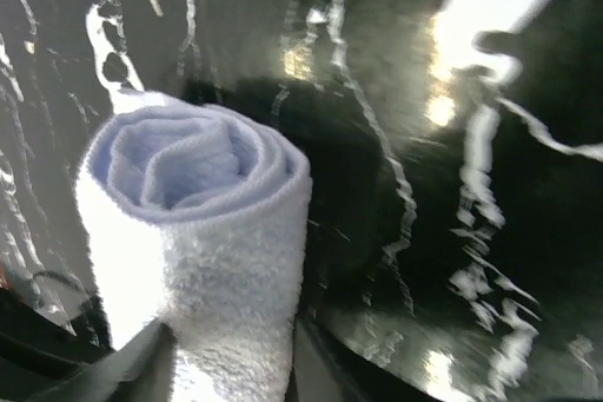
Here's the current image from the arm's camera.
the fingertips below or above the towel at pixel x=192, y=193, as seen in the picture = Below.
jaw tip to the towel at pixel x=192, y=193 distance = 1.8 inches.
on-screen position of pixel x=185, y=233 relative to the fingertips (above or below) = Above.
